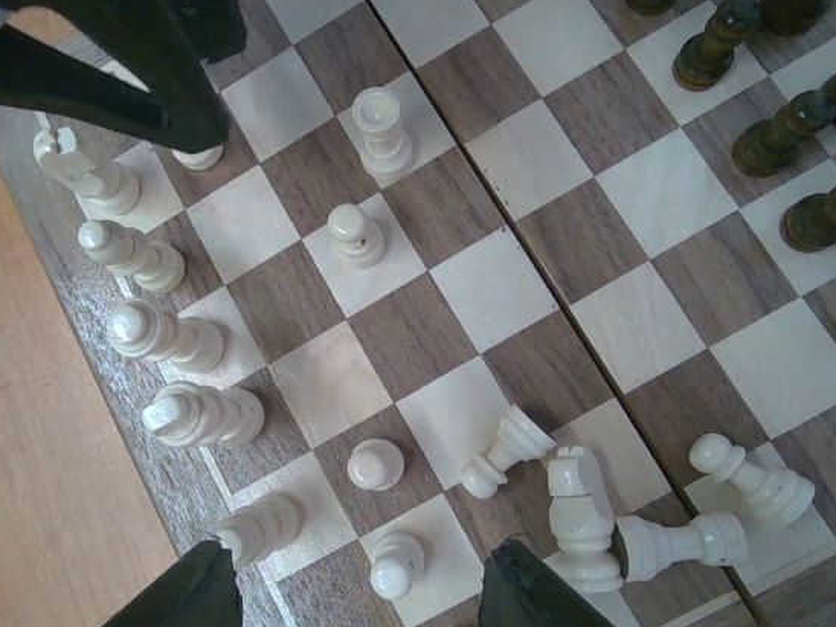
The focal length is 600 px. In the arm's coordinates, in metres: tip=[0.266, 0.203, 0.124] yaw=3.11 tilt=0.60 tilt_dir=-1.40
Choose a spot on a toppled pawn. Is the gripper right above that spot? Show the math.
Toppled pawn: pixel (780, 495)
Where the gripper would land: (397, 510)
Error right in the image ≈ 0.101 m
Error up in the image ≈ 0.008 m
Image right, in the arm's axes = (cos(yaw), sin(yaw)) = (cos(3.11), sin(3.11)) = (-1.000, 0.032)
Image up, in the arm's axes = (-sin(yaw), cos(yaw)) = (-0.032, -1.000)
Move = error right × image right + error up × image up = 0.101 × (-1.000, 0.032) + 0.008 × (-0.032, -1.000) = (-0.101, -0.005) m
Goal = tip + move = (0.266, 0.203) + (-0.101, -0.005) = (0.165, 0.198) m
Distance to move = √((-0.101)² + (-0.005)²) = 0.101 m
Lined up (within 0.02 m)? 0.101 ≥ 0.02, so no
